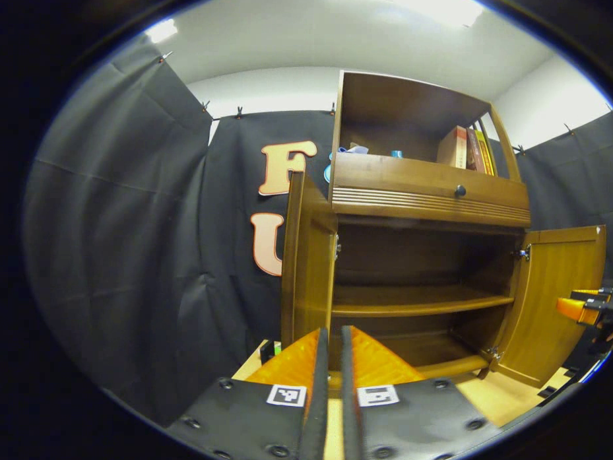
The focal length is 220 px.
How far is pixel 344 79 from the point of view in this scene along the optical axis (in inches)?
22.13

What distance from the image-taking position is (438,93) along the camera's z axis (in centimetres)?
51.0

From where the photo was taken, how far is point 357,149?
54.3 centimetres

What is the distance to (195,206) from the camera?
89.6 centimetres

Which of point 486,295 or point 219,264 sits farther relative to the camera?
point 219,264

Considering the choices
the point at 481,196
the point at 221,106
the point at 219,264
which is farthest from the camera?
the point at 221,106

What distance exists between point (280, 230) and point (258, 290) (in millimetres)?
336

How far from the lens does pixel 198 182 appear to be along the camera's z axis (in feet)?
3.048

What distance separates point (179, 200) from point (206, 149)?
0.389 metres

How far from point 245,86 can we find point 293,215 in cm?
167.5

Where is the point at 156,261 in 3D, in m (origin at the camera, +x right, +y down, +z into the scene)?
(-0.571, 0.126, 0.639)

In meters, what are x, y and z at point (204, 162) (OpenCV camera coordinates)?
(-0.545, -0.397, 0.973)

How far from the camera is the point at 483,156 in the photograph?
49.8 cm

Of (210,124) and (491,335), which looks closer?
(491,335)

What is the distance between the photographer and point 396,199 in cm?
38.8

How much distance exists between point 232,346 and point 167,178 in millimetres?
944

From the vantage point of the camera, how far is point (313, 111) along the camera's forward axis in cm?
103.9

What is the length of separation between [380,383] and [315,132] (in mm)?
1126

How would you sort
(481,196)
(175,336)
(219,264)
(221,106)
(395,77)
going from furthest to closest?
1. (221,106)
2. (219,264)
3. (175,336)
4. (395,77)
5. (481,196)

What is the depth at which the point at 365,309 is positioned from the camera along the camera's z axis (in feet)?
1.441

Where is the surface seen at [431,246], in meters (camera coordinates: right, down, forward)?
(0.477, 0.072, 0.704)

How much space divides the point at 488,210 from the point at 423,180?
7.47 inches

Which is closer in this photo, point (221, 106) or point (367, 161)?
point (367, 161)
